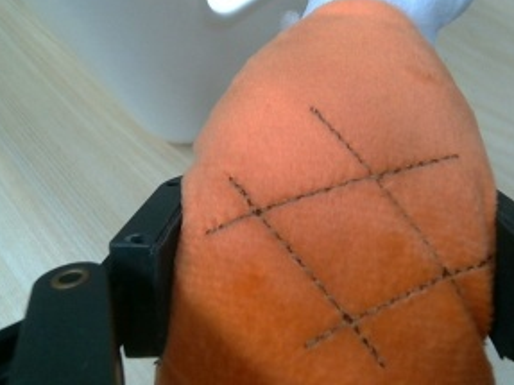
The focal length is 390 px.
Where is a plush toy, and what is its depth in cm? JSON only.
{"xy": [334, 274], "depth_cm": 6.6}
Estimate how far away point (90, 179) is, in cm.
23.1
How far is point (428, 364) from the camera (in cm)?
6.3
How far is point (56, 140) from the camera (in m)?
0.24
